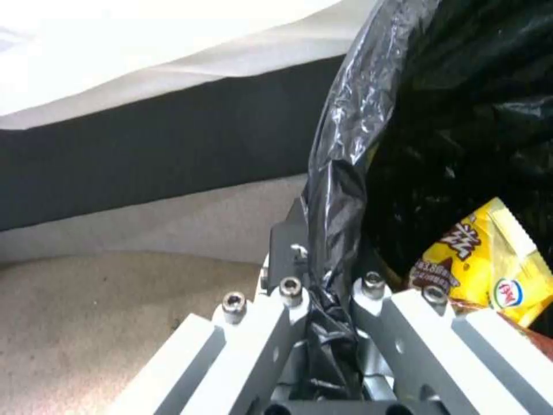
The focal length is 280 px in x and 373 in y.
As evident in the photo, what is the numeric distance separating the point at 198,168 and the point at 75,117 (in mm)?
116

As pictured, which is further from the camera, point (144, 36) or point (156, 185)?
point (156, 185)

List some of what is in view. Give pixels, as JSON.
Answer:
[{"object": "yellow wrapper", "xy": [489, 267]}]

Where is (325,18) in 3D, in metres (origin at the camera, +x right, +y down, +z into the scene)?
(0.042, -0.120, 0.234)

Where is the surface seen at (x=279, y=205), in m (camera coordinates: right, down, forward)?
(0.005, -0.004, 0.332)

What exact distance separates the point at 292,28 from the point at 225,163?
4.75 inches

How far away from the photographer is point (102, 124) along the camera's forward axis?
0.867ft

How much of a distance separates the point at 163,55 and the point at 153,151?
9.0 centimetres

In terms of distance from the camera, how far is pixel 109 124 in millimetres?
265

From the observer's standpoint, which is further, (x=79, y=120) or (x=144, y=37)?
(x=79, y=120)

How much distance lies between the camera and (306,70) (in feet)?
0.837

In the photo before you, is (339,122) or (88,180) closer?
(339,122)

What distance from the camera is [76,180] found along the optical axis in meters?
0.292

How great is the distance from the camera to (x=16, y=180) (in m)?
0.285

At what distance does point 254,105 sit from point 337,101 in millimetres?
172

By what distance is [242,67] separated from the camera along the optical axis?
0.805 feet

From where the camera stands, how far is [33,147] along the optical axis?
0.876 ft

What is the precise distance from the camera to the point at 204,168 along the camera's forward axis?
0.983 ft
